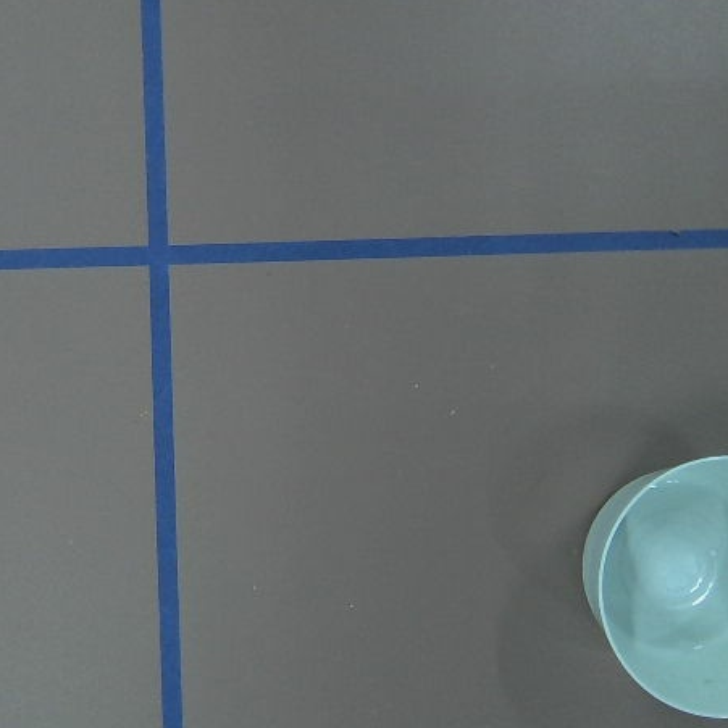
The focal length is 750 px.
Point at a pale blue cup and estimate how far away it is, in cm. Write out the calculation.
Position in the image: (690, 549)
Edges: (689, 462), (689, 712)
Size in pixels = 712 − 462 = 250 px
Real size ≈ 11.8 cm
Distance from the camera = focal length × real size ÷ size in pixels = 750 × 11.8 ÷ 250 = 35.4 cm
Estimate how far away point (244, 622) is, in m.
0.384
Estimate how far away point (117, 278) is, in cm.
38.4
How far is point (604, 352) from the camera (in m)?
0.390
